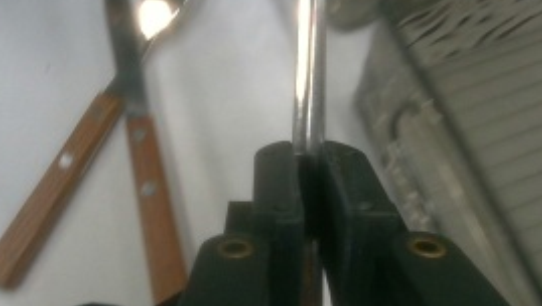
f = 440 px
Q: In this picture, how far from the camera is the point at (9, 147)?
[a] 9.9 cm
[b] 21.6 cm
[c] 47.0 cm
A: [b] 21.6 cm
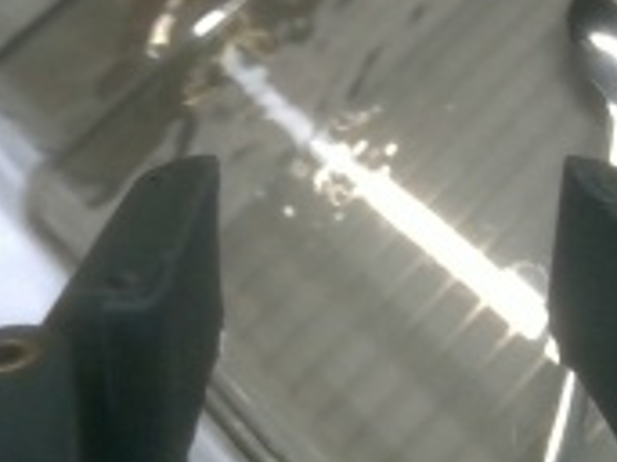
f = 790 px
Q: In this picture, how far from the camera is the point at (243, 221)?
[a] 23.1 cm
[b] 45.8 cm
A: [a] 23.1 cm
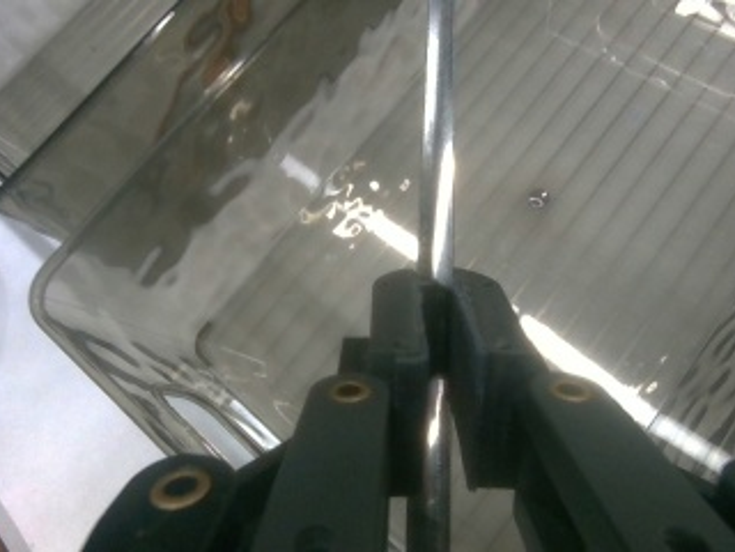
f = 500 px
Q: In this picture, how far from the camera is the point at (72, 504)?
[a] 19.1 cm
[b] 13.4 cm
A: [a] 19.1 cm
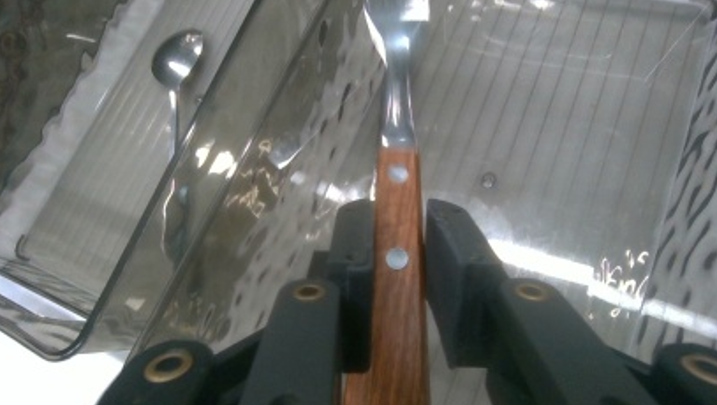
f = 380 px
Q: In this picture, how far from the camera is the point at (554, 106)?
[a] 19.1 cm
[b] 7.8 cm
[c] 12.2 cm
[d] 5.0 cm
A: [a] 19.1 cm
